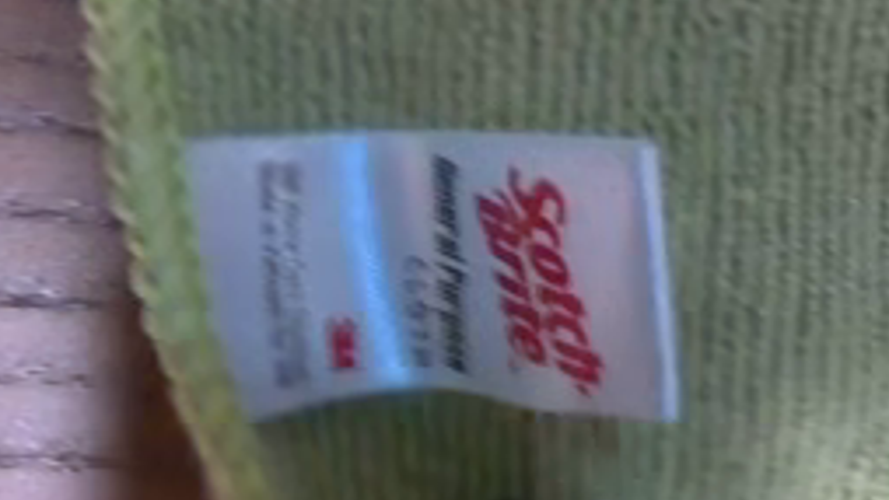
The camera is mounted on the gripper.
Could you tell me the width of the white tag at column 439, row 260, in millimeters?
21 millimetres
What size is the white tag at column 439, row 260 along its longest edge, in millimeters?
37 millimetres
